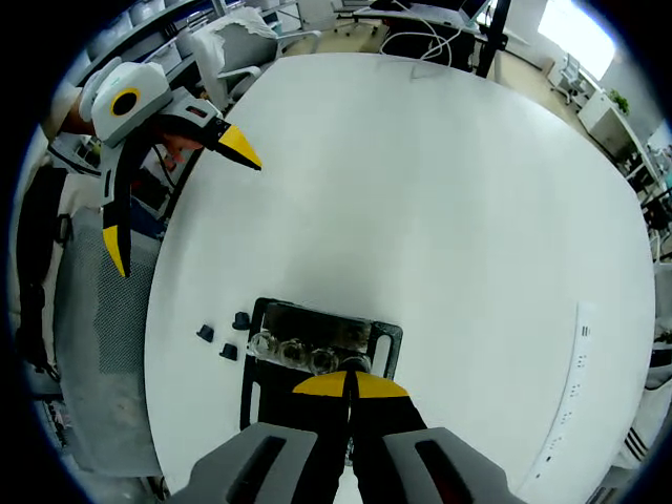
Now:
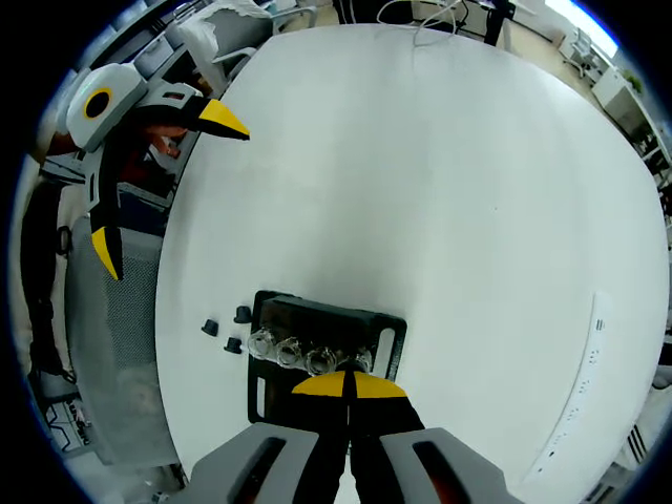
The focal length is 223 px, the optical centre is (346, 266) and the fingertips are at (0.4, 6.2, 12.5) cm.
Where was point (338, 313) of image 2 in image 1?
[339, 315]
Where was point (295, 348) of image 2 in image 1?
[298, 347]
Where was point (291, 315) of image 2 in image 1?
[294, 317]
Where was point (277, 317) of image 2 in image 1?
[280, 319]
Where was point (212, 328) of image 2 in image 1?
[208, 333]
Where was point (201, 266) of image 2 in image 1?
[199, 273]
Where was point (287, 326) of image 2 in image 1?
[288, 328]
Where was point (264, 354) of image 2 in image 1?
[264, 355]
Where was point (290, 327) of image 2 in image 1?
[292, 329]
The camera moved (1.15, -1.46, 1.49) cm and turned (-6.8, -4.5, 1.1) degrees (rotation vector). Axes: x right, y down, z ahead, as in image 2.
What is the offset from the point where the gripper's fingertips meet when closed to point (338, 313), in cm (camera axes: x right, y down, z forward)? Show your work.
Same point in image 1: (339, 315)
Lens distortion: small
Without the rotation = (339, 315) rotated by (6.8, 4.5, -1.1) degrees = (357, 288)
Disparity in y = 288 − 313 = -25 px
Pixels from centre = 288 − 266 = 22 px
Depth = (focal length × move down − pixels from centre × move ahead) / disparity = (223 × (-1.46) − 22 × 1.49) / (-25) = (-325.58 − 32.78) / (-25) = -358.36 / (-25) = 14.3 cm
Right of the camera = (x − centre x) × depth / focal length = (338 − 346) × 14.3 / 223 = -0.5 cm
Down from the camera = (y − centre y) × depth / focal length = (313 − 266) × 14.3 / 223 = 3.0 cm
From the fingertips = (right, down, depth) − fingertips = (-0.5, 3.0, 14.3) − (0.4, 6.2, 12.5) = (-0.9, -3.2, 1.8) cm
Between the fingers? no
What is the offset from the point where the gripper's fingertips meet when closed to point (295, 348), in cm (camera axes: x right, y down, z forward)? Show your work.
Same point in image 1: (298, 347)
Lens distortion: small
Without the rotation = (298, 347) rotated by (6.8, 4.5, -1.1) degrees = (319, 318)
Disparity in y = 318 − 348 = -30 px
Pixels from centre = 318 − 266 = 52 px
Depth = (focal length × move down − pixels from centre × move ahead) / disparity = (223 × (-1.46) − 52 × 1.49) / (-30) = (-325.58 − 77.48) / (-30) = -403.06 / (-30) = 13.4 cm
Right of the camera ≈ -3.3 cm
Down from the camera ≈ 5.3 cm
From the fingertips = (right, down, depth) − fingertips = (-3.3, 5.3, 13.4) − (0.4, 6.2, 12.5) = (-3.7, -0.9, 0.9) cm
Between the fingers? maybe
